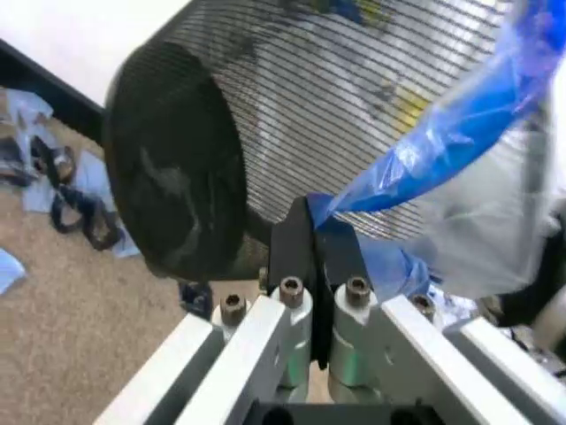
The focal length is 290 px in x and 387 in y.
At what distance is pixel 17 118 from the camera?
0.366 metres

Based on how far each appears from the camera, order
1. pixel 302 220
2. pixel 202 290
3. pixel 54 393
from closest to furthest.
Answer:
1. pixel 302 220
2. pixel 54 393
3. pixel 202 290

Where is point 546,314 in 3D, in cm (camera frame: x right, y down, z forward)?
(18.3, 5.1, 19.8)

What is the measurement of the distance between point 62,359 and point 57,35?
0.296 metres

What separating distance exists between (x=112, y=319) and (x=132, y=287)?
4.3 cm

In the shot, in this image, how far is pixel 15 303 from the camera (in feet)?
0.979

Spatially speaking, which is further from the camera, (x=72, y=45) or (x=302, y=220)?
(x=72, y=45)

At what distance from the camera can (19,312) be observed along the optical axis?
298 mm

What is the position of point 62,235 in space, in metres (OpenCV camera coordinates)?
(-0.277, 0.018, 0.357)

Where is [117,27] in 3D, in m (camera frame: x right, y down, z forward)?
(-0.213, -0.181, 0.365)

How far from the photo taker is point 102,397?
32.4 centimetres

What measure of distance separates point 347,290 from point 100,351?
36.0 cm

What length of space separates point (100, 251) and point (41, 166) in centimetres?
10.8

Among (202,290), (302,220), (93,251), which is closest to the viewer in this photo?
(302,220)

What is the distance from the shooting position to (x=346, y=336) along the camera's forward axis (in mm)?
88

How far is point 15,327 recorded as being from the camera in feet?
0.955

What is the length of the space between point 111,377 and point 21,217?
0.578ft

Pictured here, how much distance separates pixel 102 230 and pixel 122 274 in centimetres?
5.4

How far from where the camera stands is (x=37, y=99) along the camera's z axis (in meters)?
0.385

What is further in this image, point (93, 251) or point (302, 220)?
point (93, 251)

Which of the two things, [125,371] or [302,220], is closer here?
[302,220]

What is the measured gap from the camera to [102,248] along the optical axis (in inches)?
15.20

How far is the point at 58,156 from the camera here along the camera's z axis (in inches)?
15.17
